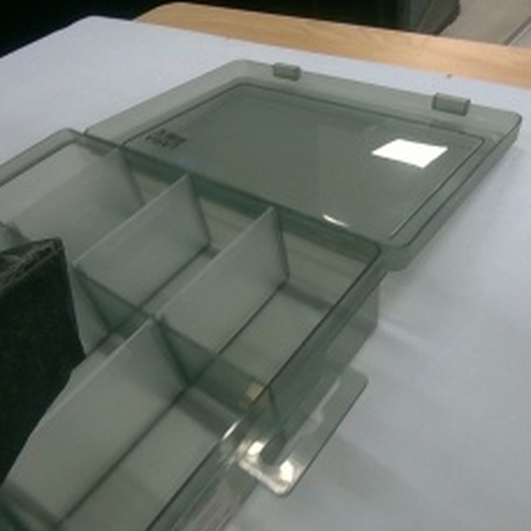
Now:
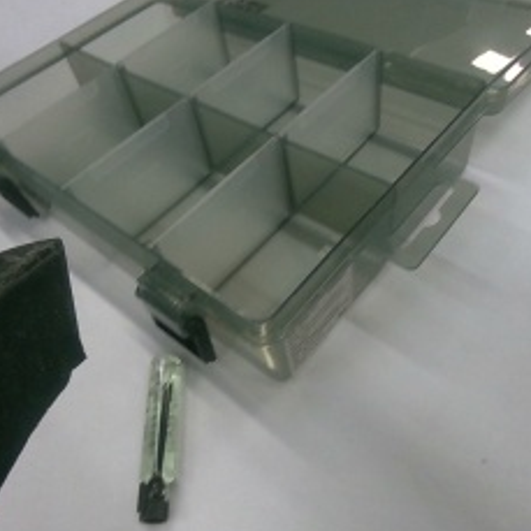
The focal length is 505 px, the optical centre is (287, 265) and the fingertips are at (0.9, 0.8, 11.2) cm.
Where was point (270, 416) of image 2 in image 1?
out of view
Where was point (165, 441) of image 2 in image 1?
out of view
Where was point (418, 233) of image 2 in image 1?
[295, 443]
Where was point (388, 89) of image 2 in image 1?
[291, 238]
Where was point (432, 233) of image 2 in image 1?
[312, 441]
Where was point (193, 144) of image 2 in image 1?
[87, 307]
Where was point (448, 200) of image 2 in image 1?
[332, 397]
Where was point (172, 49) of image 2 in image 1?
[75, 199]
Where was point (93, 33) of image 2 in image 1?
out of view
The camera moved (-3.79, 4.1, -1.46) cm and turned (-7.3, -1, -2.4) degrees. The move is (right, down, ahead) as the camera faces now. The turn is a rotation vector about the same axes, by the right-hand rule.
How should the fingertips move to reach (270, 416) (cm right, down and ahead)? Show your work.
Same point in image 1: out of view, so can't triangulate
Depth by eye ≈ 16.0 cm
Right of the camera = (x − centre x) × depth ÷ focal length = (270 − 287) × 16.0 ÷ 505 = -0.5 cm
Down from the camera = (y − centre y) × depth ÷ focal length = (416 − 265) × 16.0 ÷ 505 = 4.8 cm
From the fingertips = (right, down, depth) − fingertips = (-0.5, 4.8, 16.0) − (0.9, 0.8, 11.2) = (-1.4, 4.0, 4.8) cm
Would the fingertips close on that exact spot? no
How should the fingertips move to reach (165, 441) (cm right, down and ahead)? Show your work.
Same point in image 1: out of view, so can't triangulate
Depth by eye ≈ 15.7 cm
Right of the camera = (x − centre x) × depth ÷ focal length = (165 − 287) × 15.7 ÷ 505 = -3.8 cm
Down from the camera = (y − centre y) × depth ÷ focal length = (441 − 265) × 15.7 ÷ 505 = 5.5 cm
From the fingertips = (right, down, depth) − fingertips = (-3.8, 5.5, 15.7) − (0.9, 0.8, 11.2) = (-4.7, 4.7, 4.5) cm
Would the fingertips close on that exact spot? no
